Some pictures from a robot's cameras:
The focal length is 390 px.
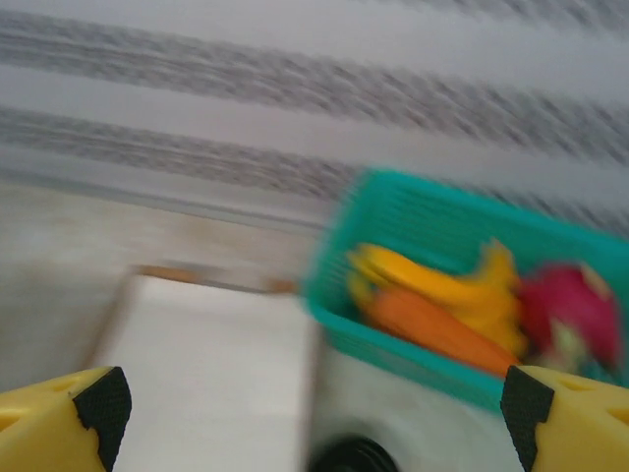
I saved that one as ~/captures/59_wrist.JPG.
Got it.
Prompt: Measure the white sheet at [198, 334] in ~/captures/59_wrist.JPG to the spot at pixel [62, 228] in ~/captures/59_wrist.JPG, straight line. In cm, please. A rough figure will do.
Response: 29

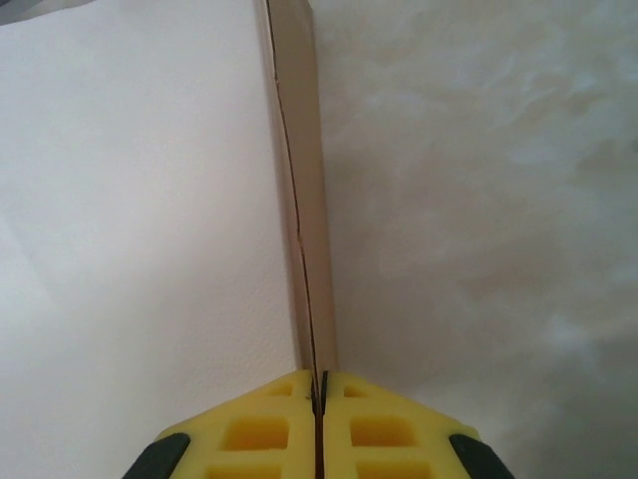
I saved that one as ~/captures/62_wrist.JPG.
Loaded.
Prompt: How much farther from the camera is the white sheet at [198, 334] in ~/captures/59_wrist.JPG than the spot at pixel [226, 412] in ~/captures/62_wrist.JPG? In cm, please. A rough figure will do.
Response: 33

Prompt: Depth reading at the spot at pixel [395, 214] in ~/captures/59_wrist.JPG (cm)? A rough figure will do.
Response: 54

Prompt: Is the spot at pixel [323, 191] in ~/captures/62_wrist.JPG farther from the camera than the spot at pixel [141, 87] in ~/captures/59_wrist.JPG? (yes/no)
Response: no

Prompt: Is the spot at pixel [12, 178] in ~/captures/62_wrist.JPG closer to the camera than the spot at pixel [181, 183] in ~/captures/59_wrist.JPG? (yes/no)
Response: yes

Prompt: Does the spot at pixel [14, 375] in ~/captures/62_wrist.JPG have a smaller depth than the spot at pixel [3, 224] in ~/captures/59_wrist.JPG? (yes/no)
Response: yes

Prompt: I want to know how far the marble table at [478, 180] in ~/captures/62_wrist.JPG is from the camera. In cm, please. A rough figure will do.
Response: 13

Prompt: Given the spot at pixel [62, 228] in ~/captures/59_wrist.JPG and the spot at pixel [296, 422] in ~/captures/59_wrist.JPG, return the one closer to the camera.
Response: spot at pixel [296, 422] in ~/captures/59_wrist.JPG

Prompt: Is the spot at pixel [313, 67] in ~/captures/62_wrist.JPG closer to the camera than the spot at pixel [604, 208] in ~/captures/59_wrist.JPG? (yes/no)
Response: yes

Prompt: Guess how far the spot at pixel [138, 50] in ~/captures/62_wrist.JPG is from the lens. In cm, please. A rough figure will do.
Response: 18

